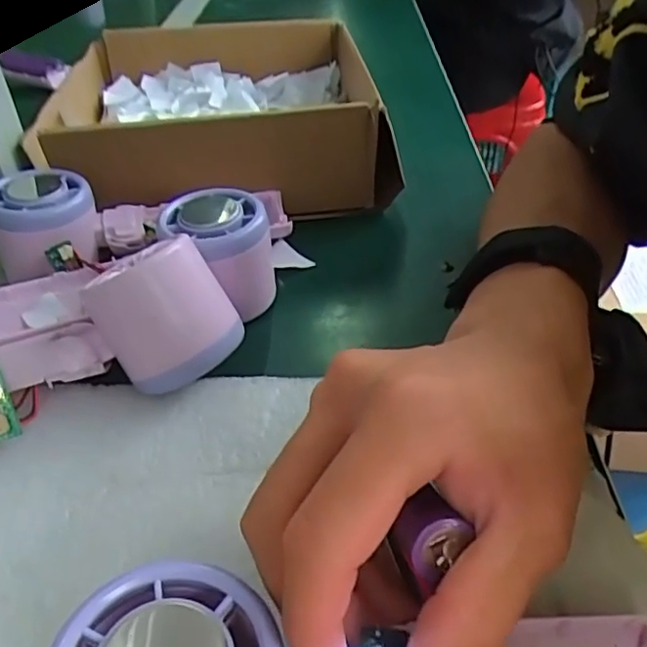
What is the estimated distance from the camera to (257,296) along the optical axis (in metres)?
0.32

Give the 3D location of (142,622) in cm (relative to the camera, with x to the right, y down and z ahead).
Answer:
(-4.3, 7.1, 14.7)

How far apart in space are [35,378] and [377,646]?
181mm

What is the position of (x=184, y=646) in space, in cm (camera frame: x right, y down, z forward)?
(-3.3, 7.7, 14.7)

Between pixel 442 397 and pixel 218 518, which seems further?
pixel 218 518

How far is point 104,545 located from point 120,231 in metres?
0.18

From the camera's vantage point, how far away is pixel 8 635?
0.667 feet

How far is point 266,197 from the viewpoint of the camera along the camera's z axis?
0.40m

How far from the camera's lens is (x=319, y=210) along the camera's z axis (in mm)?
407

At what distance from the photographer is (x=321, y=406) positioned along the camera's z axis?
0.532 feet

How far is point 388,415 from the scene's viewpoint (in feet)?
0.48

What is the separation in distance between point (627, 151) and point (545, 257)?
0.251ft

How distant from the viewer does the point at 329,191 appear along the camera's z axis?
39.7 cm

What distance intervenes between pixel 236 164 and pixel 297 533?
0.28 metres

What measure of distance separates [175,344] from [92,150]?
0.16 metres

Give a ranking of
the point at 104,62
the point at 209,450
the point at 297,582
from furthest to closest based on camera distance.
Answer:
the point at 104,62
the point at 209,450
the point at 297,582

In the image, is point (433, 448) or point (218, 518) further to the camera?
point (218, 518)

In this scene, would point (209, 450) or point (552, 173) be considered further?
point (552, 173)

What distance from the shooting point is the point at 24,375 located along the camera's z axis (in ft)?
0.86

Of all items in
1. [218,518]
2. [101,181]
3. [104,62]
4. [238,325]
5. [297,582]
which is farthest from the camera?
[104,62]

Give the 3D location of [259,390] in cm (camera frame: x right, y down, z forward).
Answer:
(-2.9, 3.0, 27.7)

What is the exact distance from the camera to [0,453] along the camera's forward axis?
253 mm
